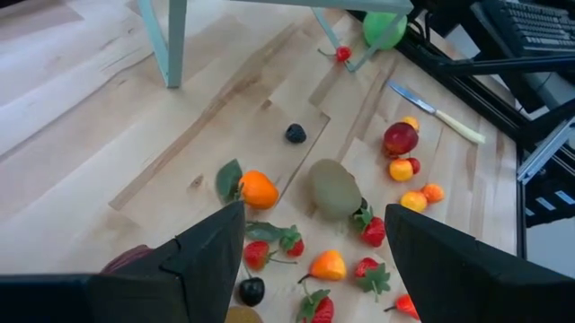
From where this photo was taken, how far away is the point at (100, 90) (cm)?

30.7cm

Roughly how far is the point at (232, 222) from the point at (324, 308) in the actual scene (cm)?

22.1cm

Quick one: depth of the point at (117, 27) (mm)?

350mm

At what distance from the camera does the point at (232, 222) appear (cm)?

8.8cm

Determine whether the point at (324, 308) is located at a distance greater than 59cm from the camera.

no

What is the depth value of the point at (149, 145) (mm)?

301mm

